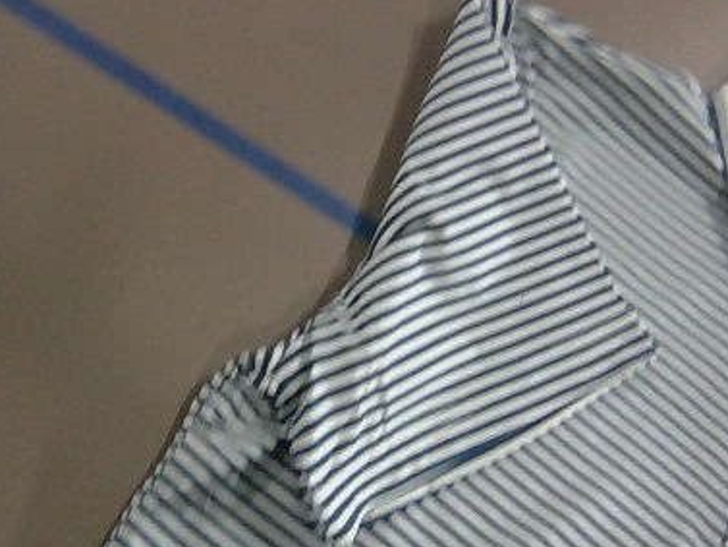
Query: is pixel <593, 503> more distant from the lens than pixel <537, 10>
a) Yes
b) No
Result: b) No
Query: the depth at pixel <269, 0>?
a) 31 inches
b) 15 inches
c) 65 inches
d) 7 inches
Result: b) 15 inches
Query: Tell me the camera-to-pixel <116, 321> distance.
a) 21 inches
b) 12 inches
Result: b) 12 inches
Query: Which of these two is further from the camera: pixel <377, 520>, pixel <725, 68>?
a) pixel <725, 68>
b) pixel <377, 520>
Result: a) pixel <725, 68>
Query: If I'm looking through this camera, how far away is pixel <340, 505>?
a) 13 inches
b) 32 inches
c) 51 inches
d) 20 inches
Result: a) 13 inches
